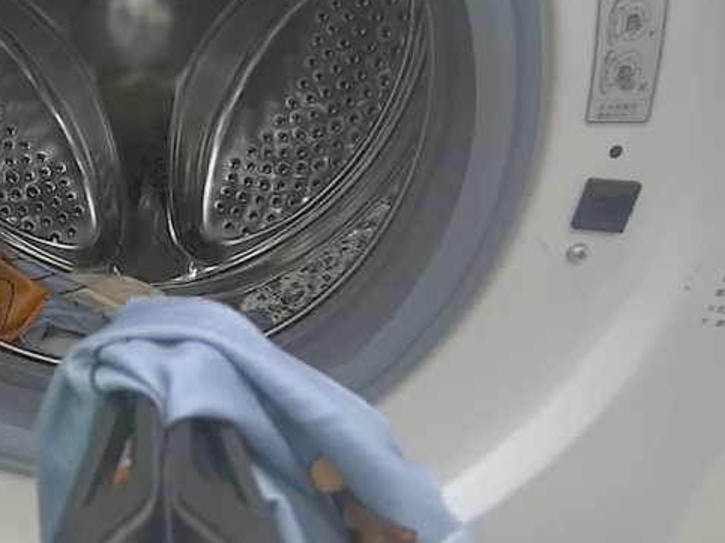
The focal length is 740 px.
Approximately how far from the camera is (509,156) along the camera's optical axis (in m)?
0.299

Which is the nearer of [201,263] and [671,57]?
[671,57]

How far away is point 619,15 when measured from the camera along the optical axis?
0.282m

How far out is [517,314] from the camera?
1.117 ft

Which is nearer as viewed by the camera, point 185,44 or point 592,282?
point 592,282

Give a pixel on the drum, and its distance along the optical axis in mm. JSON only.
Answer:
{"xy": [122, 30], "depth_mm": 508}

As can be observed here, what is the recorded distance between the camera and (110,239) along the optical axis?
1.914 ft

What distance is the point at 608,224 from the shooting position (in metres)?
0.326

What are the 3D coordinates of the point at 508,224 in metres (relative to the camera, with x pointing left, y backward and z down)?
(-0.054, -0.314, -0.019)

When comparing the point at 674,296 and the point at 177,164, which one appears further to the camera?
the point at 177,164

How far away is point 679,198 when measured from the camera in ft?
1.054

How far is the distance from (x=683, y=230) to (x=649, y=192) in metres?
0.020

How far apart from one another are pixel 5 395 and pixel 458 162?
230 mm

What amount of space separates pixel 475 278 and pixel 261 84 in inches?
12.22

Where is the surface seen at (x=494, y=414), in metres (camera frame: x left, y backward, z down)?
(-0.056, -0.362, 0.064)

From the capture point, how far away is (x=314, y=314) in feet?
1.232

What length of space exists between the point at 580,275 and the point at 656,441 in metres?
0.093

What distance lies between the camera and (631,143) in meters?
0.310
